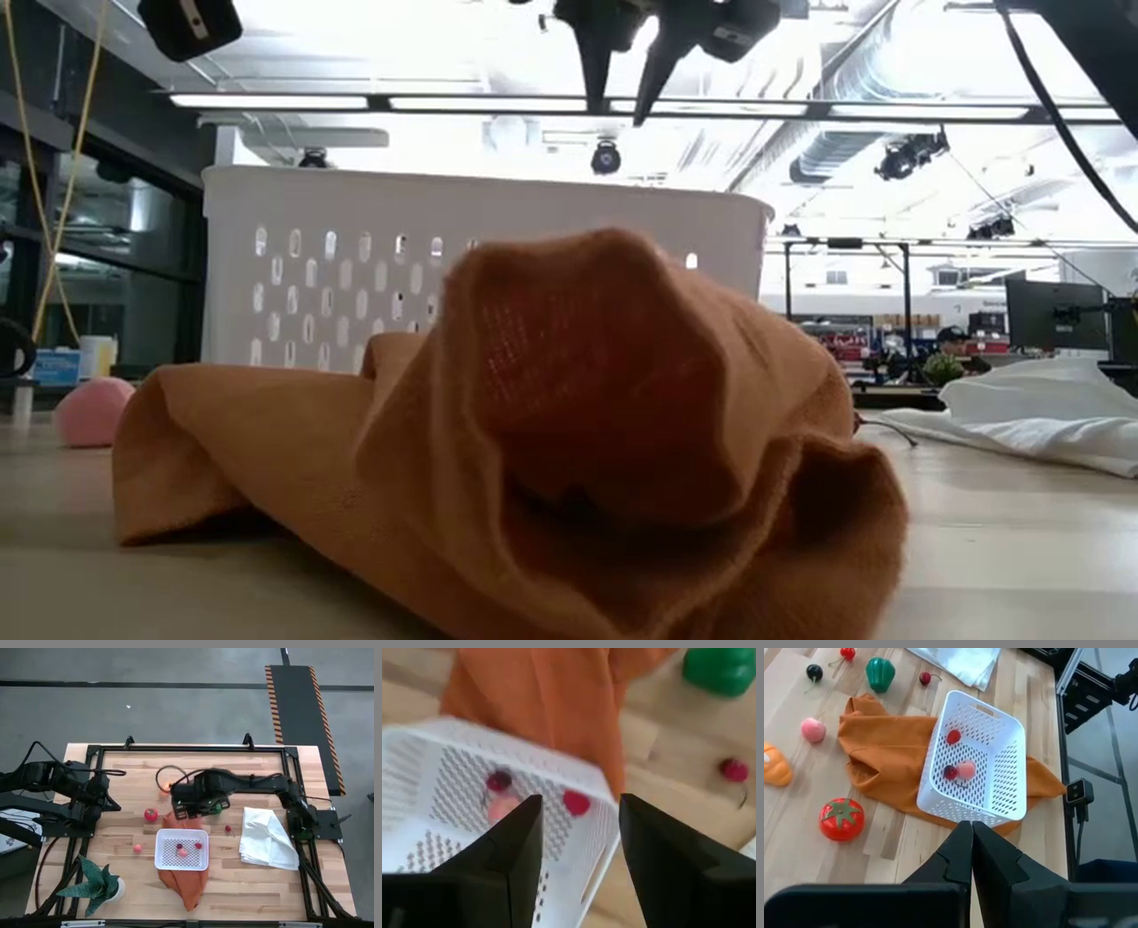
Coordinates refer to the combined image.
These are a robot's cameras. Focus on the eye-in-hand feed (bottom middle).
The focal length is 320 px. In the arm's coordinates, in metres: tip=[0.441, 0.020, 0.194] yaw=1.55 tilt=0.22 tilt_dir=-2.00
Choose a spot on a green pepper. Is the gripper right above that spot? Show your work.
Green pepper: at (722, 666)
Spot straight below the gripper: (608, 720)
Offset right in the image ≈ 0.082 m
Offset up in the image ≈ 0.048 m
Image right, in the arm's axes = (cos(yaw), sin(yaw)) = (cos(1.55), sin(1.55)) = (0.021, 1.000)
Image up, in the arm's axes = (-sin(yaw), cos(yaw)) = (-1.000, 0.021)
Move = offset right × image right + offset up × image up = 0.082 × (0.021, 1.000) + 0.048 × (-1.000, 0.021) = (-0.046, 0.083) m
Goal = tip + move = (0.441, 0.020) + (-0.046, 0.083) = (0.395, 0.103) m
Distance to move = √((-0.046)² + 0.083²) = 0.095 m
Lined up (within 0.02 m)? 0.095 ≥ 0.02, so no
